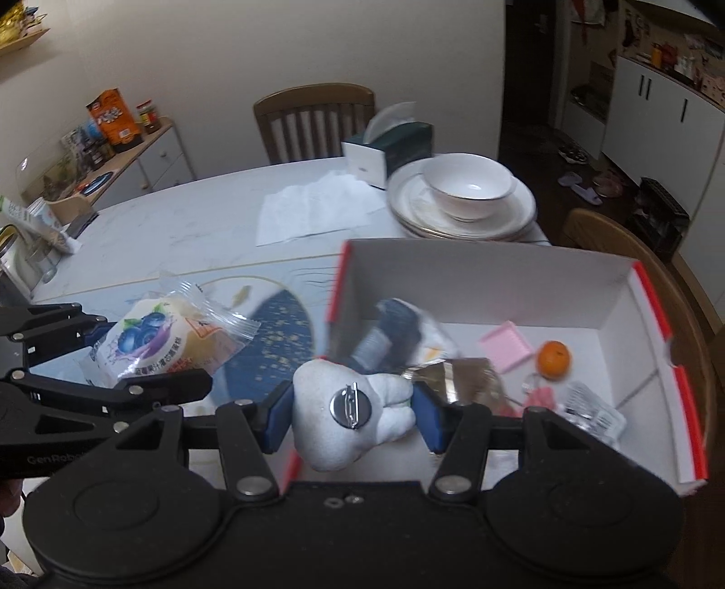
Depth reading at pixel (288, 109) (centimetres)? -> Roughly 108.1 centimeters
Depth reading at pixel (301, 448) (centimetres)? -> Roughly 12.5 centimeters
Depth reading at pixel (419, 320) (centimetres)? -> Roughly 30.7 centimeters
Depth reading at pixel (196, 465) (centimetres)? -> Roughly 27.4 centimeters
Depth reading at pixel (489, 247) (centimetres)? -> Roughly 26.6 centimeters
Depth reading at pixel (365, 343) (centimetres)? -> Roughly 25.6 centimeters
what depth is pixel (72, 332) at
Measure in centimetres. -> Roughly 14.6 centimeters
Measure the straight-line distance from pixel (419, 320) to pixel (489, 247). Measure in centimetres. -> Roughly 9.2 centimeters
